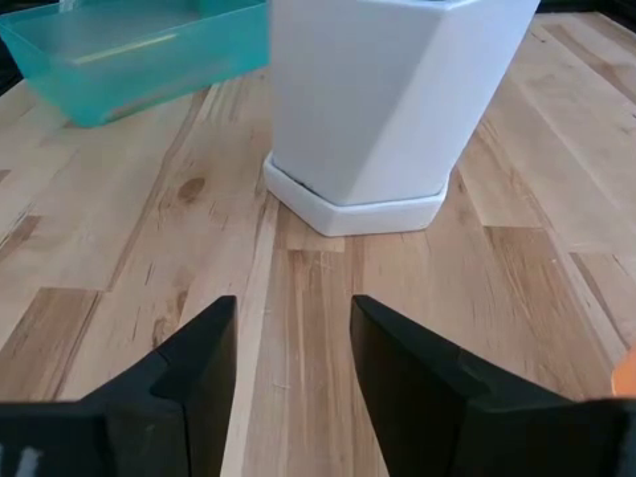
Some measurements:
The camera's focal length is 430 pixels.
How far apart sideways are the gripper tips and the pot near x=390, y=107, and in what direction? right 5.2cm
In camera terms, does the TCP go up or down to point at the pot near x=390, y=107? up
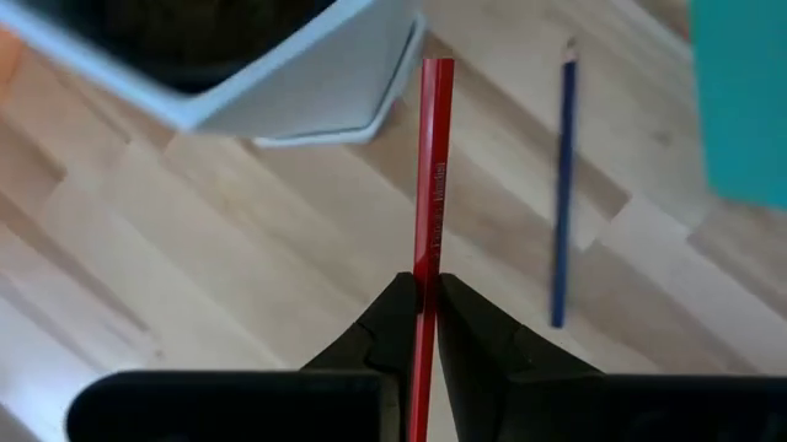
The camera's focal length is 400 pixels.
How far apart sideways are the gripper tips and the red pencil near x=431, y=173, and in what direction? left 0.2cm
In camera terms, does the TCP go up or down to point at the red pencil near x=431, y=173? up
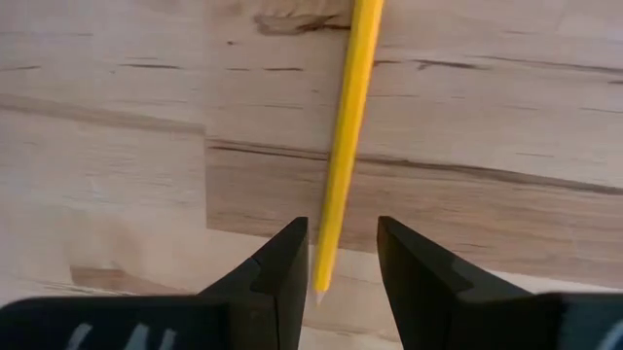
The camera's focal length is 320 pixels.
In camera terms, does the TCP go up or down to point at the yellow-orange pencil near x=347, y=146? up
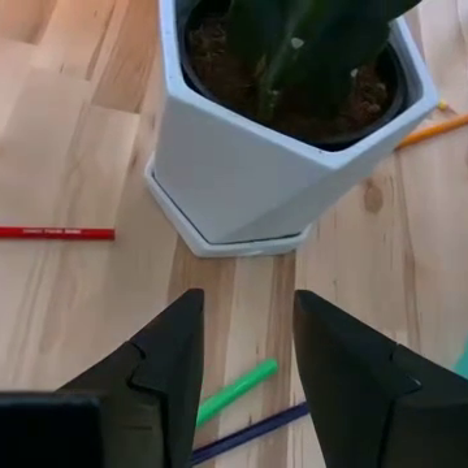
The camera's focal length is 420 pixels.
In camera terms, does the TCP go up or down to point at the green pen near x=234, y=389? down
